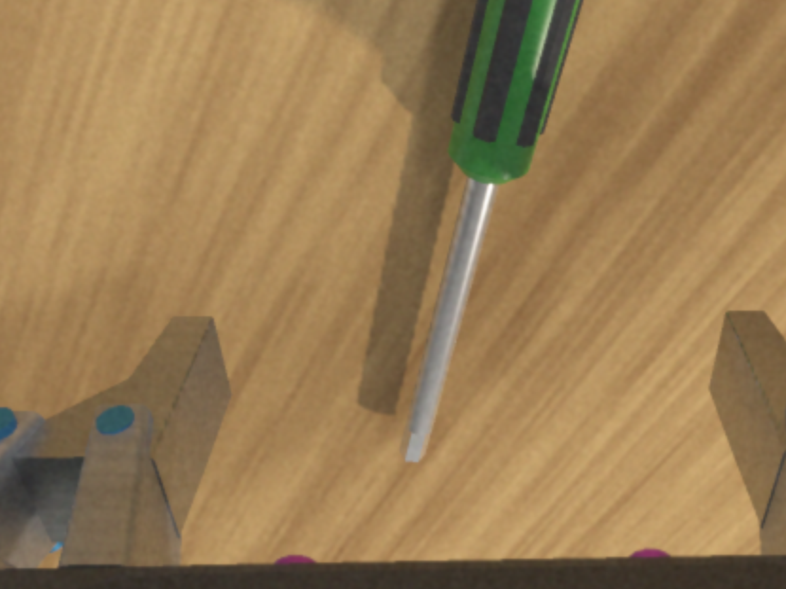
TCP advance needed to reach the screwdriver = 1 inch
tool tip to the spot at pixel (x=713, y=283) along axis = 2 inches
side offset from the fingertips to the spot at pixel (x=89, y=355) = 3 inches to the left
end effector tip to the spot at pixel (x=35, y=245) distance = 4 inches
